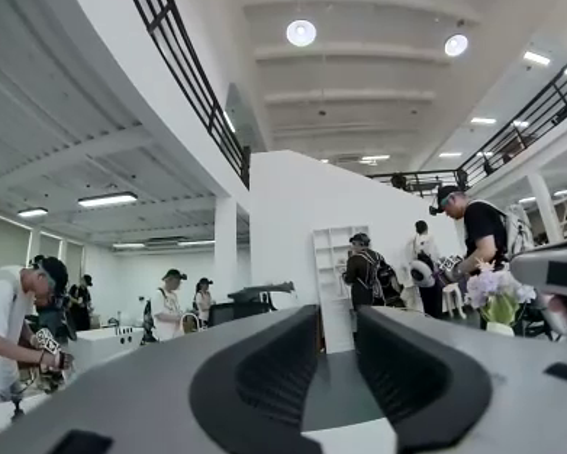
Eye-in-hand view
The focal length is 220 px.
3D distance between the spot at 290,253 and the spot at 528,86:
8.88 metres.
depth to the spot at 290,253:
3.96 metres.
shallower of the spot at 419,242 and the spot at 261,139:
The spot at 419,242.
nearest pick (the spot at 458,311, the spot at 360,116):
The spot at 458,311.
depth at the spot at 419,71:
4.80 metres.
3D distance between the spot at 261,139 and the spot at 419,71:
5.36 metres.
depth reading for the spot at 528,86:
3.31 metres.
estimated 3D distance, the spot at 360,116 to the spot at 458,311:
6.65 metres.
